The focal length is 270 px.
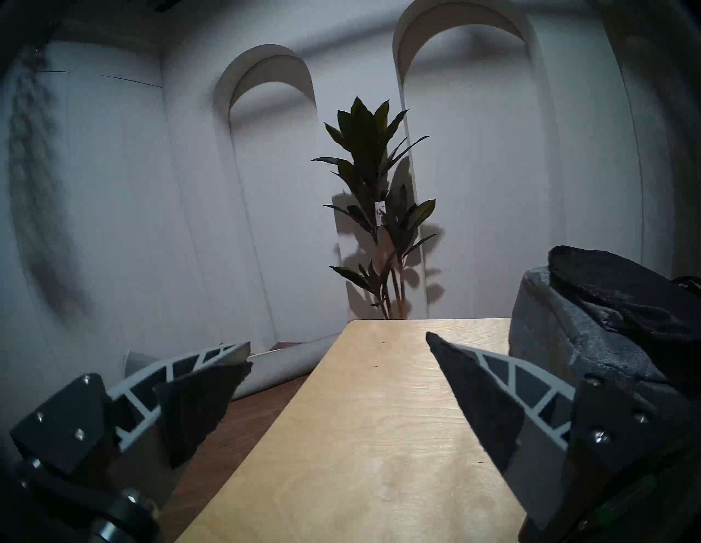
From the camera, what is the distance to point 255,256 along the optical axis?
2130mm

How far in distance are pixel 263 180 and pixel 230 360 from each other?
2054 mm

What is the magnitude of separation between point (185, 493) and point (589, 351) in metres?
1.512

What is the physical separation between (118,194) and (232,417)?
1.535 m

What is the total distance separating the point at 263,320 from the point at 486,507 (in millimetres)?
2161

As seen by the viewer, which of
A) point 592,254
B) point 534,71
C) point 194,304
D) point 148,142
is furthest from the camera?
point 194,304

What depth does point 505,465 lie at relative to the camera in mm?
65

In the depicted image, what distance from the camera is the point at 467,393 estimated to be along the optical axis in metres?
0.088

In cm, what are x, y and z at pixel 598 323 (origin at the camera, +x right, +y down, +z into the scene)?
(21.9, 4.7, 19.5)

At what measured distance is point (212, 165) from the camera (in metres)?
1.817

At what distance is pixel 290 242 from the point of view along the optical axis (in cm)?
200.8

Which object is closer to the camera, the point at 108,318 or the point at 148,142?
the point at 108,318

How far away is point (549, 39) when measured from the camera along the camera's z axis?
1029 mm

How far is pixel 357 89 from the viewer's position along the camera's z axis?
4.654 ft

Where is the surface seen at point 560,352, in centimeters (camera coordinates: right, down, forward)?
(20.4, 7.9, 22.5)

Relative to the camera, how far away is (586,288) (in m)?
0.220

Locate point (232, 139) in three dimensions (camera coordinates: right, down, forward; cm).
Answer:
(-86.5, -99.4, 192.7)

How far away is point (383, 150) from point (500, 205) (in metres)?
0.804

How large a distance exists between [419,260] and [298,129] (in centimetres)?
119.7

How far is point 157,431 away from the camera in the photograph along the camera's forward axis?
6.0 centimetres

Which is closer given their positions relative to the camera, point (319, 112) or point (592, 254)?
point (592, 254)

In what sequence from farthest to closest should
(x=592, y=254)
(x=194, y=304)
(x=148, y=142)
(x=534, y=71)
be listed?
(x=194, y=304) → (x=148, y=142) → (x=534, y=71) → (x=592, y=254)

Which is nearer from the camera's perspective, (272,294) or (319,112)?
(319,112)
